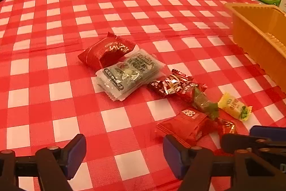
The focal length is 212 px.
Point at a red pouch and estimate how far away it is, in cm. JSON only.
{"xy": [106, 50], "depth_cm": 26.3}
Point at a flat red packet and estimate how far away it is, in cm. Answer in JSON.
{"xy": [183, 126], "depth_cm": 19.9}
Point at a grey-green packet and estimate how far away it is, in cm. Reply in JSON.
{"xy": [128, 74], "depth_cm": 24.8}
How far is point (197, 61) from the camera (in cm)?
30.7
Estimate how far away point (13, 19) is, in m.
0.368
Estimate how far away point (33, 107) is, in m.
0.229
